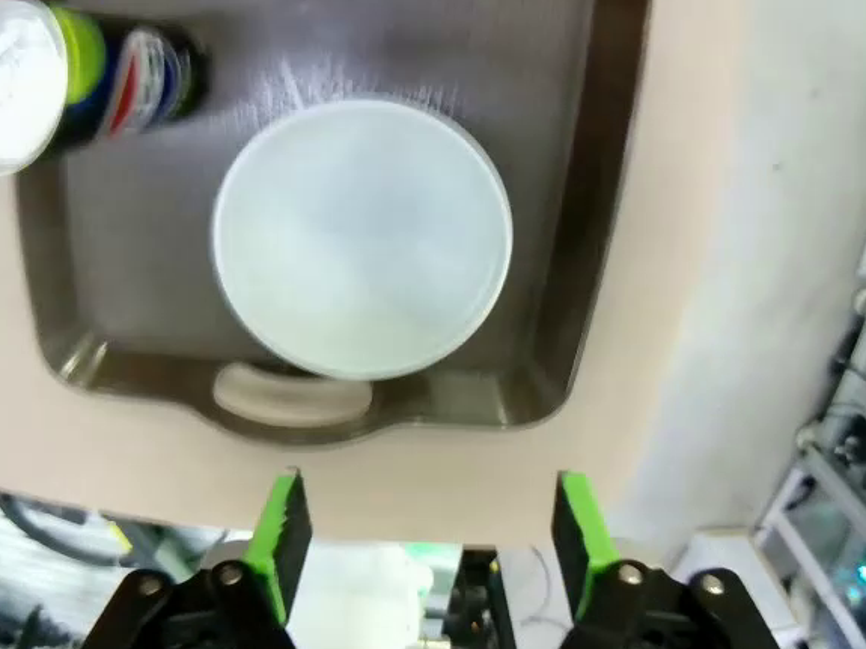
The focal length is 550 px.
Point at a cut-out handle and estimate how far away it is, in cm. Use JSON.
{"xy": [292, 398], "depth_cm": 28.9}
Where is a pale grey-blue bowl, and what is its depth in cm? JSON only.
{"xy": [360, 238], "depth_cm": 25.0}
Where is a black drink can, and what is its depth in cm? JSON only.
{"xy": [64, 65], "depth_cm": 10.5}
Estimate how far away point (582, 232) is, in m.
0.241
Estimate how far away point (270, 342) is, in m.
0.215
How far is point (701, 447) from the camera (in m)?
1.576
